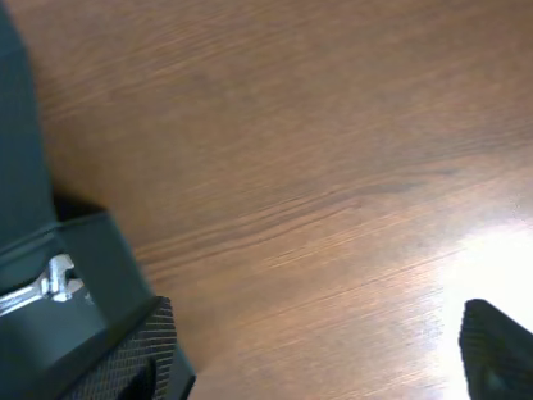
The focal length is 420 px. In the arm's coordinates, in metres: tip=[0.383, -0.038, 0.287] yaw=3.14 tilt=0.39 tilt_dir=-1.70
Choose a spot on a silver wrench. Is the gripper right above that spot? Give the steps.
Silver wrench: pixel (54, 286)
Where the gripper would land: (302, 192)
Offset right in the image: about -0.227 m
Offset up in the image: about -0.086 m
Image right, in the arm's axes = (cos(yaw), sin(yaw)) = (cos(3.14), sin(3.14)) = (-1.000, 0.002)
Image up, in the arm's axes = (-sin(yaw), cos(yaw)) = (-0.002, -1.000)
Move = offset right * image right + offset up * image up = -0.227 * (-1.000, 0.002) + (-0.086) * (-0.002, -1.000) = (0.227, 0.086) m
Goal = tip + move = (0.383, -0.038) + (0.227, 0.086) = (0.610, 0.048) m
Distance to move = sqrt(0.227^2 + 0.086^2) = 0.243 m
Lined up (within 0.02 m)? 0.243 >= 0.02, so no
